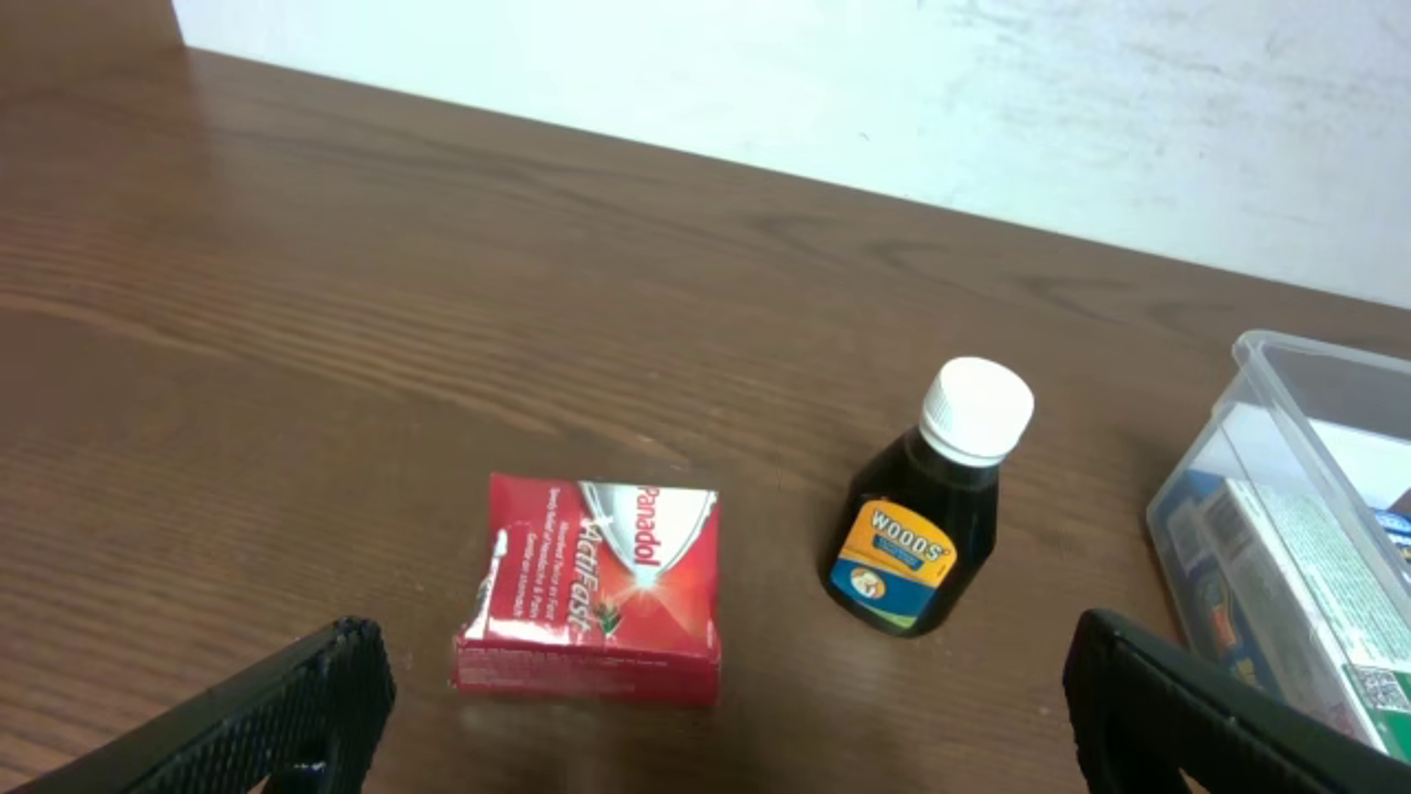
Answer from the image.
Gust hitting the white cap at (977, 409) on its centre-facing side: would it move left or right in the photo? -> right
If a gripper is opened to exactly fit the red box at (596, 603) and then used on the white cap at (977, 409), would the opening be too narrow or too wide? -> too wide
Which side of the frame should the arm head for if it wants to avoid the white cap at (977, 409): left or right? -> left
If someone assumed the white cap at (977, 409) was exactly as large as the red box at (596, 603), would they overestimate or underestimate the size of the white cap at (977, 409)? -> overestimate
